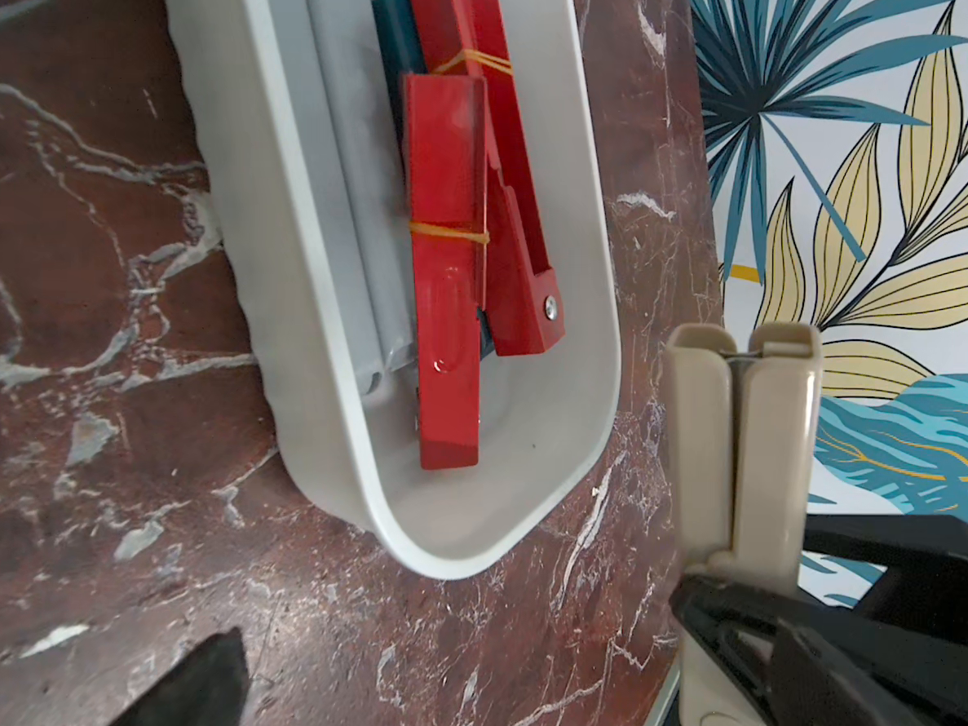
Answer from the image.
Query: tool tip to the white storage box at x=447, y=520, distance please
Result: Roughly 4.5 inches.
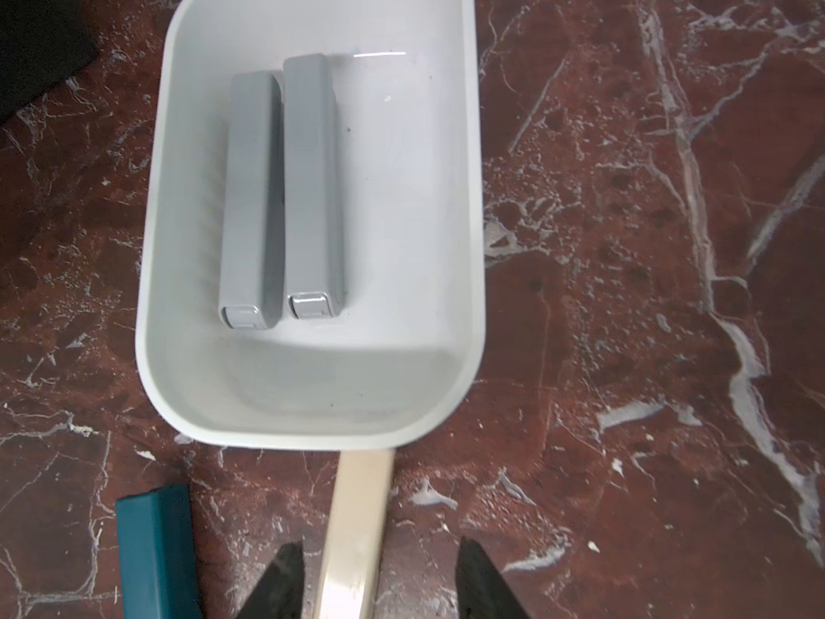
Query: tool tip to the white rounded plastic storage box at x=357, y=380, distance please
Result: Roughly 5.5 inches.
